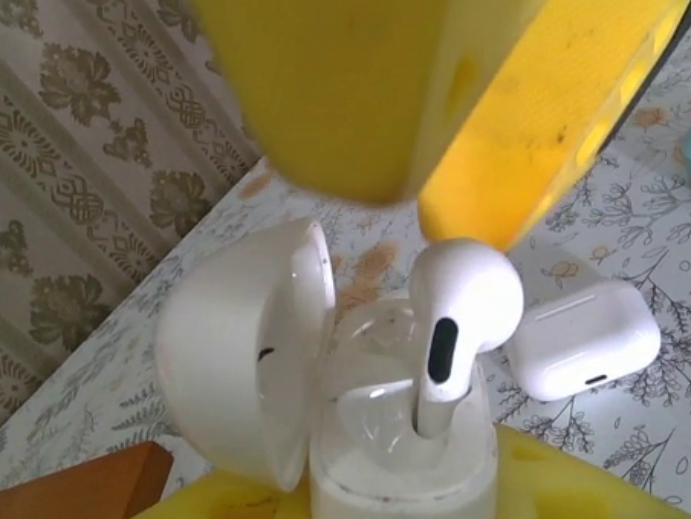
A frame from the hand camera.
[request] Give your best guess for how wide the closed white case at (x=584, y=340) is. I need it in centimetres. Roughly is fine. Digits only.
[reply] 4
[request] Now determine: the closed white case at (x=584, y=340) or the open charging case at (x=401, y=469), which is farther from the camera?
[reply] closed white case
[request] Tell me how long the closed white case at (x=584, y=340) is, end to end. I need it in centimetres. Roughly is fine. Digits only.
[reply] 6
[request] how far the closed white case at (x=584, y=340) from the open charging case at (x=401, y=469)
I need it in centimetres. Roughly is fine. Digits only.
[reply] 19
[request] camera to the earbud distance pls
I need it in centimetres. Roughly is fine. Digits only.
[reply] 7
